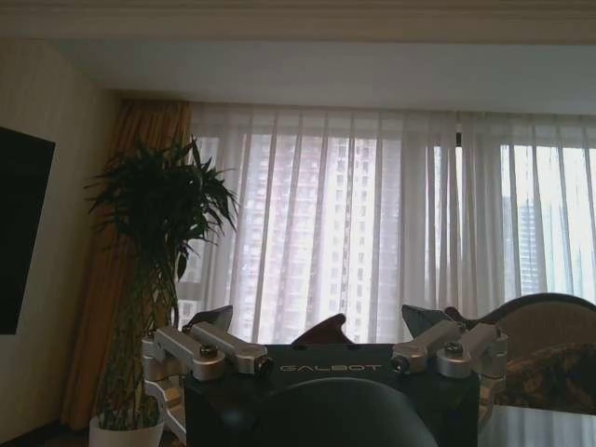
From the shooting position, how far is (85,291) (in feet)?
7.94

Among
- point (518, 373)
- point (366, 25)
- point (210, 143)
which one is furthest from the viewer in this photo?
point (210, 143)

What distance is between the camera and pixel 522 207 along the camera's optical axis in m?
2.46

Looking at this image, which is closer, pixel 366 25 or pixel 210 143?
pixel 366 25

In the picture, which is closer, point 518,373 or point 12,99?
point 518,373

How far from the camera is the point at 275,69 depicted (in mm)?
2096

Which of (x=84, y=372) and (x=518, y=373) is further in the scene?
(x=84, y=372)

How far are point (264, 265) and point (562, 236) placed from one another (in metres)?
1.98

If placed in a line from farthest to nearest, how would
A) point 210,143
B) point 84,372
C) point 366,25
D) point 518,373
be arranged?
point 210,143 > point 84,372 > point 366,25 > point 518,373

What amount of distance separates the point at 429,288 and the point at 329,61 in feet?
4.97

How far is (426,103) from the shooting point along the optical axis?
93.33 inches

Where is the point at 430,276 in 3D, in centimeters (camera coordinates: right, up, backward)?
(85.4, -32.1, -239.6)

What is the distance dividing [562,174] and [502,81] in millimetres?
904

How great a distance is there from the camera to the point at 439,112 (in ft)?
8.60

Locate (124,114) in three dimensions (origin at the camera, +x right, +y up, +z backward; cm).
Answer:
(-126.4, 81.3, -262.6)

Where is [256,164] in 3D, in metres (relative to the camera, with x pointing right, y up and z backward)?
(-0.312, 0.451, -2.639)

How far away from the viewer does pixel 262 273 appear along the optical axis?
2.47 meters

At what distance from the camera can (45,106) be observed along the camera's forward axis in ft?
6.56

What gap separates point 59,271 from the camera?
219.1 centimetres

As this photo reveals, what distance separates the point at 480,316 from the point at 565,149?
1345mm

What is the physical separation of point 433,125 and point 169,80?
180.4 cm

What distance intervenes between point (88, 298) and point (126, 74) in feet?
4.71

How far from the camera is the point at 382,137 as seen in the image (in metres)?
2.61
